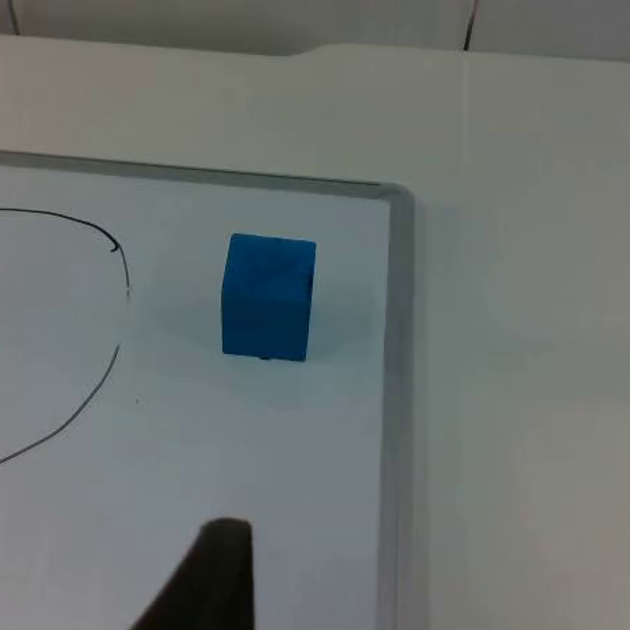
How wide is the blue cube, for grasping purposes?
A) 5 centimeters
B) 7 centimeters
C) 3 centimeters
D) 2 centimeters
A)
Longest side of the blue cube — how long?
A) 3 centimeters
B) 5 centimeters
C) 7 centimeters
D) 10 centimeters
C)
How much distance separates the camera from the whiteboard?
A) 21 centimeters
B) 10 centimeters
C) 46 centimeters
C)
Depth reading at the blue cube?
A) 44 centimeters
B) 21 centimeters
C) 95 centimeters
A)
